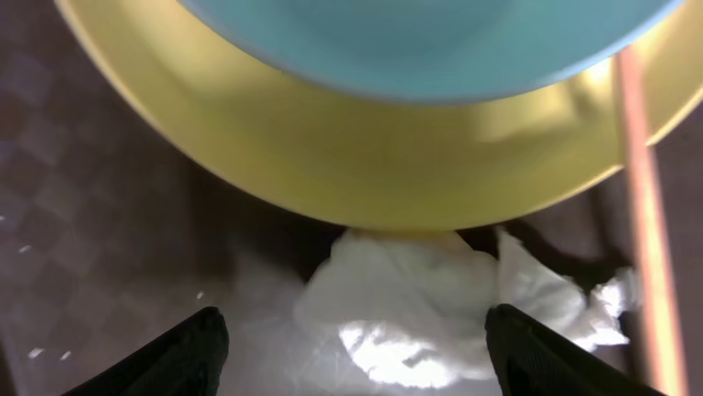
<question>distance from camera to point column 633, row 131? No need to be exact. Say it as you would aloud.</question>
<answer>Nine centimetres</answer>
<question>Point column 401, row 260 is how far from the camera? No need to be exact. Say it as you would aloud.</question>
<answer>Ten centimetres</answer>
<question>Tell me the distance from the camera to point column 311, row 352. No need to be exact. Say it as you would aloud.</question>
<answer>Twelve centimetres</answer>
<question>Camera distance of point column 92, row 286? No need to be exact. Say it as you would aloud.</question>
<answer>Eleven centimetres</answer>
